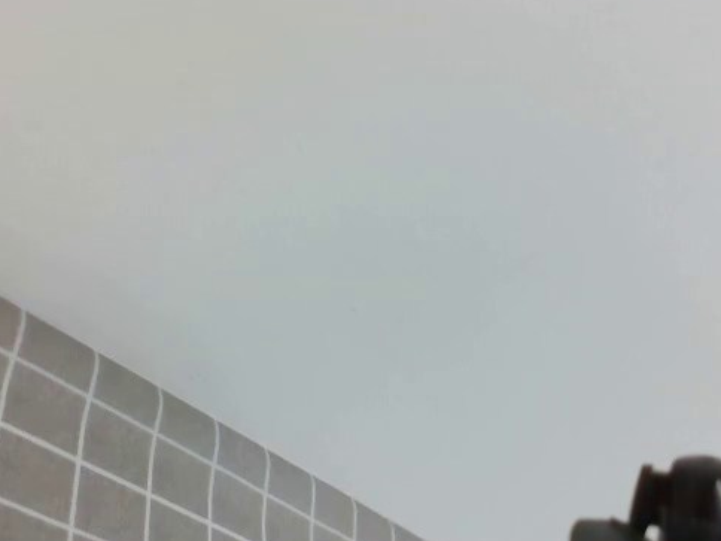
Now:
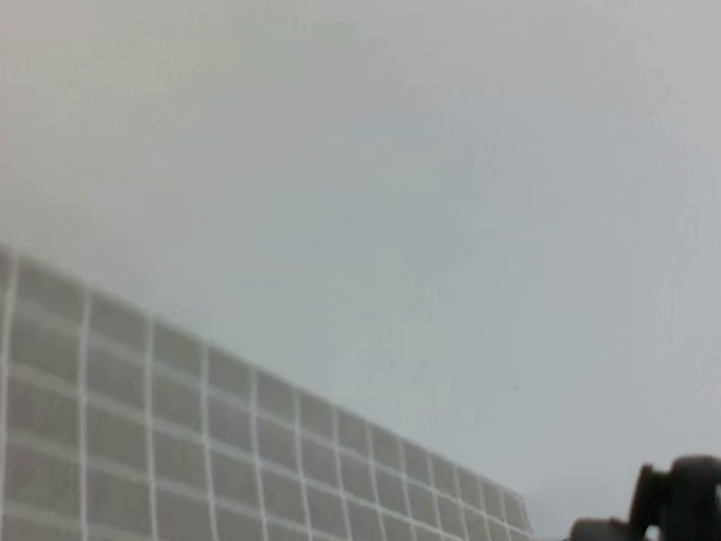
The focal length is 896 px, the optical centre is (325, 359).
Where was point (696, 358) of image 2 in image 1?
out of view
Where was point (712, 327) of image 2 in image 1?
out of view
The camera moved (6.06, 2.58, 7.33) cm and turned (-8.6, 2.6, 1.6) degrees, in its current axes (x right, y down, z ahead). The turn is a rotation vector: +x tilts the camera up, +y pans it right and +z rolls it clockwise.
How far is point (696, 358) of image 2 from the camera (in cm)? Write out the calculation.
In image 1: out of view, so can't triangulate
Estimated depth ≈ 59.8 cm
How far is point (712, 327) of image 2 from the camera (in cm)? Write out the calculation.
In image 1: out of view, so can't triangulate
Estimated depth ≈ 56.9 cm
